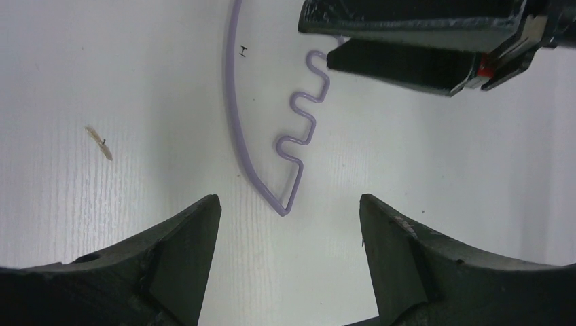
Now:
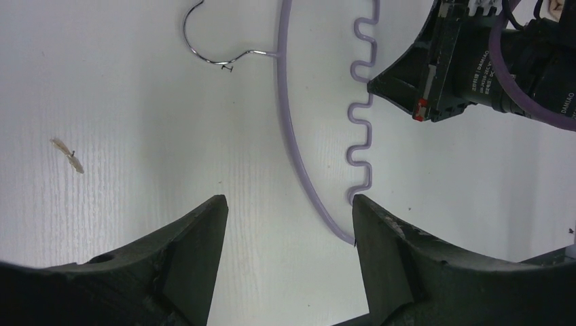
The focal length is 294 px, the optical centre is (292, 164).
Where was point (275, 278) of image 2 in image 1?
[289, 273]
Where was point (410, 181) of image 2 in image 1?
[424, 184]
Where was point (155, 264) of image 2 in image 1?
on the gripper
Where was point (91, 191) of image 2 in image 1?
[118, 177]
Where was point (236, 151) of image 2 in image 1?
[255, 146]
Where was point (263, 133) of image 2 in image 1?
[280, 130]
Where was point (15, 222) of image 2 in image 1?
[49, 203]
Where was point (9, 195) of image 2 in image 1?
[45, 178]
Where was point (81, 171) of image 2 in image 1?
[110, 158]
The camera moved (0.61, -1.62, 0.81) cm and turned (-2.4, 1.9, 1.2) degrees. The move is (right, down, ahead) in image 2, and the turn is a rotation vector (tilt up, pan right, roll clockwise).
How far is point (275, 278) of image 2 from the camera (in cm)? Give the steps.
Match in image 1: (289, 273)
Lens distortion: small
Corrected for the turn = (289, 273) rotated by (2.4, -1.9, -1.2) degrees = (281, 259)
Parallax in y = 259 - 278 = -19 px
Pixels from centre = 259 - 164 = 95 px
Depth = (focal length · move down - pixels from centre · move ahead) / parallax = (294 · (-1.62) - 95 · 0.81) / (-19) = (-476.28 - 76.95) / (-19) = -553.23 / (-19) = 29.1 cm
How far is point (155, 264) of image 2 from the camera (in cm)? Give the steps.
Match in image 1: it moves with the camera, so can't triangulate
Depth by eye ≈ 7.1 cm
